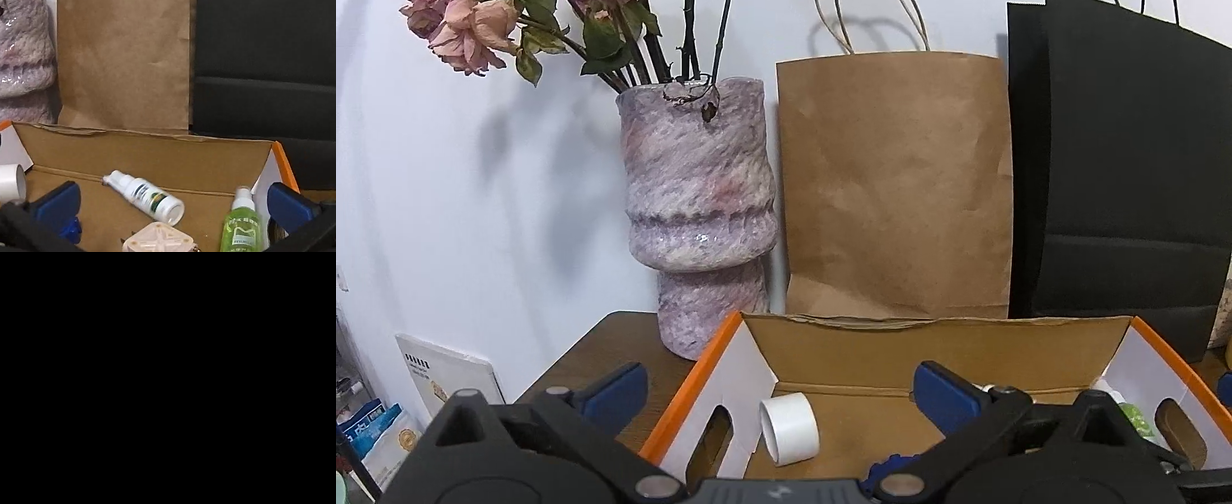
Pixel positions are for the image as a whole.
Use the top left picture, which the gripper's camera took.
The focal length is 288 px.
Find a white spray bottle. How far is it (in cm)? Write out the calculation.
Location: (144, 197)
Edges: (136, 207), (152, 183)
Span in the image = √((152 − 136)² + (207 − 183)²) = 29 px
Real span ≈ 2.9 cm
Depth = focal length × real span ÷ span in the image = 288 × 2.9 ÷ 29 = 28.8 cm
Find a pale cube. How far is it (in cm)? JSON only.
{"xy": [158, 246], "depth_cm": 19.5}
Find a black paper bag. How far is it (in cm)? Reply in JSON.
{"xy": [301, 46], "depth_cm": 27.9}
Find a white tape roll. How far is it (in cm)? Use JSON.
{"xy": [9, 182], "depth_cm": 25.9}
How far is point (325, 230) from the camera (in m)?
0.070
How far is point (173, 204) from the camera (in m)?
0.254
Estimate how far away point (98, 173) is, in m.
0.336
